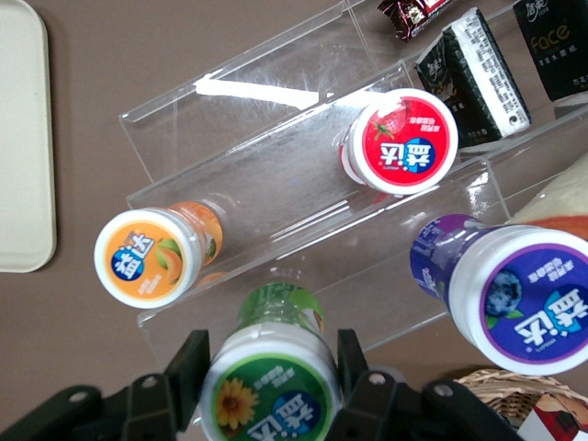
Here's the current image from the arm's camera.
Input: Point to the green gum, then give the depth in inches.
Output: (268, 387), 5 inches
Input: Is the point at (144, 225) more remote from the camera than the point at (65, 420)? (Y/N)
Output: Y
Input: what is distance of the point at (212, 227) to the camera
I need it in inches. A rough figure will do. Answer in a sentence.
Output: The point at (212, 227) lies at roughly 10 inches from the camera.
